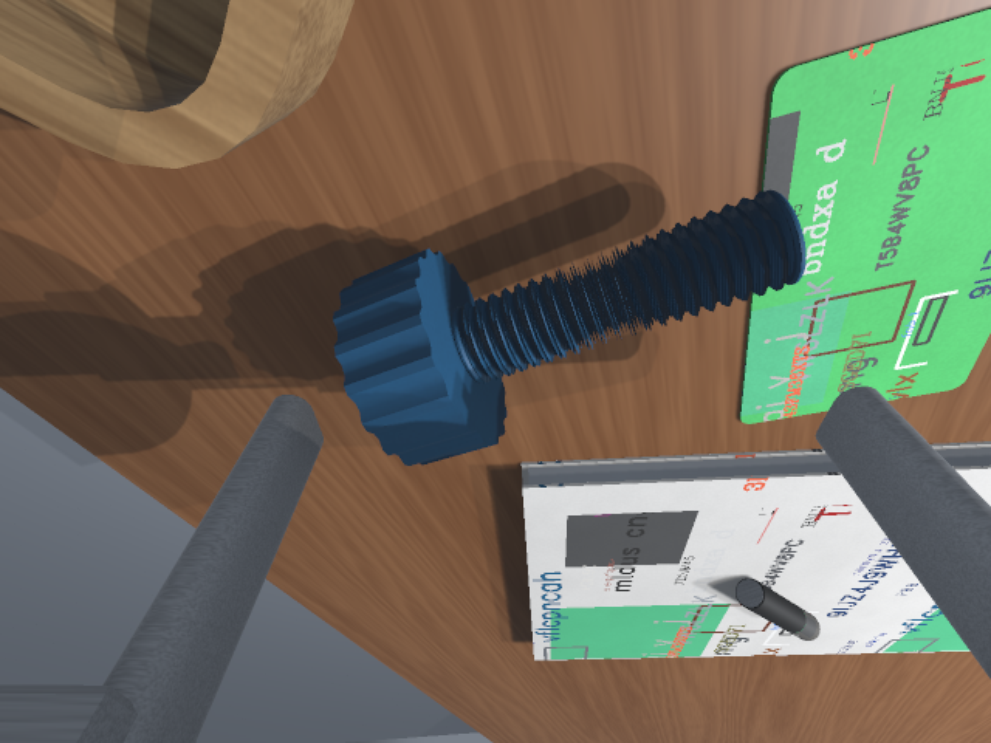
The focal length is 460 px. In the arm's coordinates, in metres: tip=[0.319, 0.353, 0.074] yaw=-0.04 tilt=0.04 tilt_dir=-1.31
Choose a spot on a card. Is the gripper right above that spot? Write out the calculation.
Card: pixel (878, 222)
Going straight down, the gripper lands at: (552, 329)
Gap right in the picture ≈ 0.062 m
Gap up in the picture ≈ 0.025 m
Picture right, in the arm's axes = (cos(yaw), sin(yaw)) = (cos(-0.04), sin(-0.04)) = (0.999, -0.040)
Picture up, in the arm's axes = (-sin(yaw), cos(yaw)) = (0.040, 0.999)
Move = gap right · picture right + gap up · picture up = 0.062 · (0.999, -0.040) + 0.025 · (0.040, 0.999) = (0.063, 0.022) m
Goal = tip + move = (0.319, 0.353) + (0.063, 0.022) = (0.382, 0.375) m
Distance to move = √(0.063² + 0.022²) = 0.067 m
Lined up (within 0.02 m)? 0.067 ≥ 0.02, so no
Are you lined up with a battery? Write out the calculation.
Battery: pixel (776, 609)
Going straight down, the gripper lands at: (552, 329)
Gap right in the picture ≈ 0.082 m
Gap up in the picture ≈ -0.110 m
Picture right, in the arm's axes = (cos(yaw), sin(yaw)) = (cos(-0.04), sin(-0.04)) = (0.999, -0.040)
Picture up, in the arm's axes = (-sin(yaw), cos(yaw)) = (0.040, 0.999)
Move = gap right · picture right + gap up · picture up = 0.082 · (0.999, -0.040) + (-0.110) · (0.040, 0.999) = (0.078, -0.113) m
Goal = tip + move = (0.319, 0.353) + (0.078, -0.113) = (0.397, 0.240) m
Distance to move = √(0.078² + (-0.113)²) = 0.137 m
Lined up (within 0.02 m)? 0.137 ≥ 0.02, so no
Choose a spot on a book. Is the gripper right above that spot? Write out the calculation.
Book: pixel (709, 533)
Going straight down, the gripper lands at: (552, 329)
Gap right in the picture ≈ 0.053 m
Gap up in the picture ≈ -0.075 m
Picture right, in the arm's axes = (cos(yaw), sin(yaw)) = (cos(-0.04), sin(-0.04)) = (0.999, -0.040)
Picture up, in the arm's axes = (-sin(yaw), cos(yaw)) = (0.040, 0.999)
Move = gap right · picture right + gap up · picture up = 0.053 · (0.999, -0.040) + (-0.075) · (0.040, 0.999) = (0.050, -0.077) m
Goal = tip + move = (0.319, 0.353) + (0.050, -0.077) = (0.369, 0.276) m
Distance to move = √(0.050² + (-0.077)²) = 0.092 m
Lined up (within 0.02 m)? 0.092 ≥ 0.02, so no
